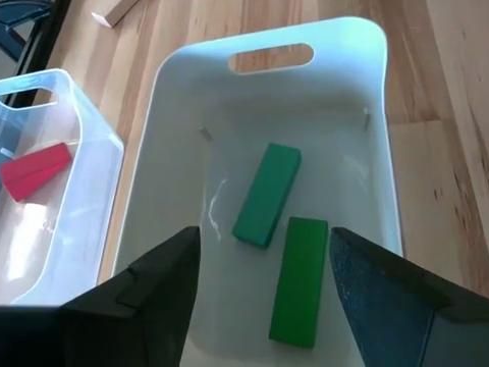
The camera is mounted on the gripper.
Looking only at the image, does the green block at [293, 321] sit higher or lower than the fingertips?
lower
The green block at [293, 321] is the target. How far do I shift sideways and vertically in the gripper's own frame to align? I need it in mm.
21 mm right; 86 mm down
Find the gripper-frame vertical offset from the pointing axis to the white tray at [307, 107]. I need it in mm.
25 mm up
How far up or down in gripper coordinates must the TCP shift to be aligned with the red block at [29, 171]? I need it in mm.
36 mm down
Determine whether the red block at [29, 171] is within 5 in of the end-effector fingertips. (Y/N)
N
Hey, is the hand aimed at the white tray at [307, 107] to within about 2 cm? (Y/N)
N
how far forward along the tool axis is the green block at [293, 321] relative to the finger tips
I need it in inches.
2.3 in
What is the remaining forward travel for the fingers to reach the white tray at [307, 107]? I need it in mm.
165 mm
